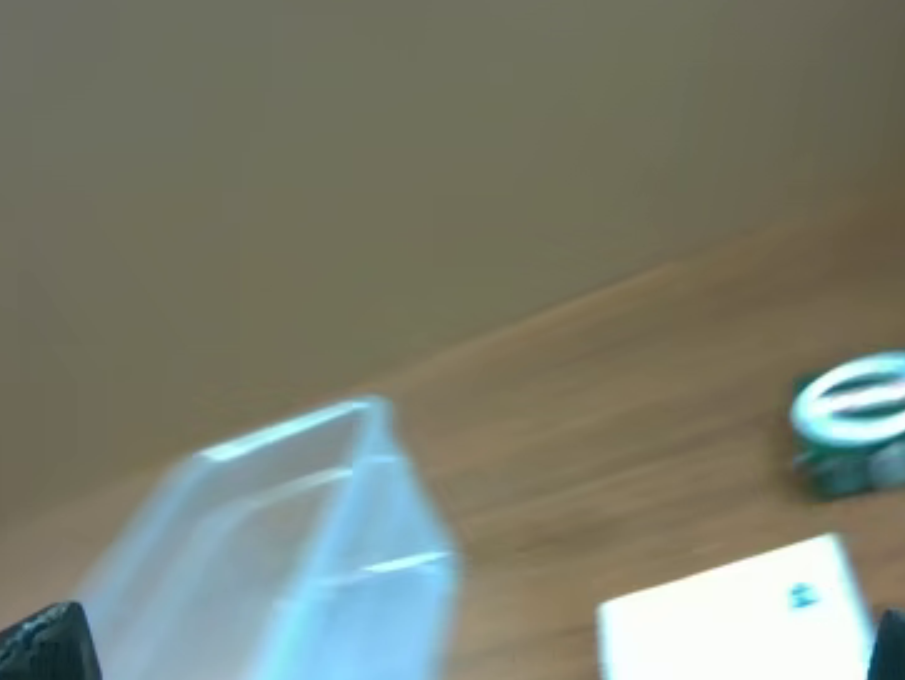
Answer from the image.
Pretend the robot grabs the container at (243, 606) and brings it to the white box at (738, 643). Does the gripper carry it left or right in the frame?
right
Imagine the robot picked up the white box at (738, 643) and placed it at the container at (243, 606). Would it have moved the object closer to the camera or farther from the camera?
farther
